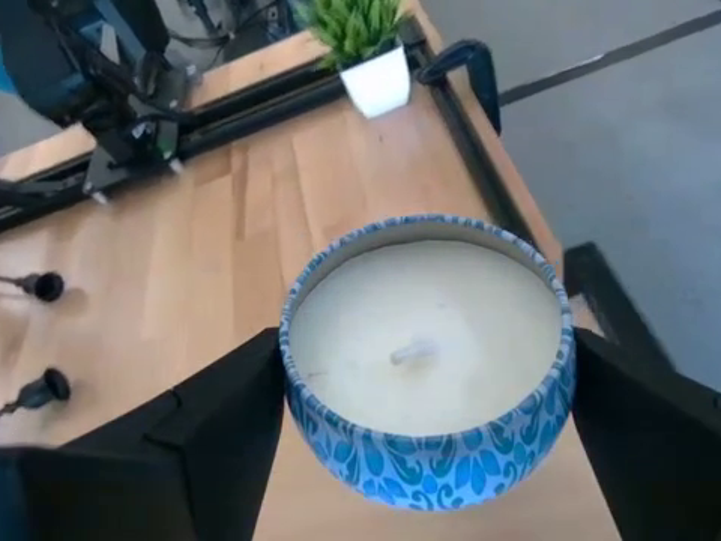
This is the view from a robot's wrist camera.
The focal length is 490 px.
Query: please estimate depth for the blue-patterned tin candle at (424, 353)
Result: approx. 9.7 cm
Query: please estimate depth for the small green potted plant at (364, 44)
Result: approx. 46.2 cm
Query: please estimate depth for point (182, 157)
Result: approx. 59.9 cm
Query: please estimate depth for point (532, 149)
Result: approx. 154.6 cm
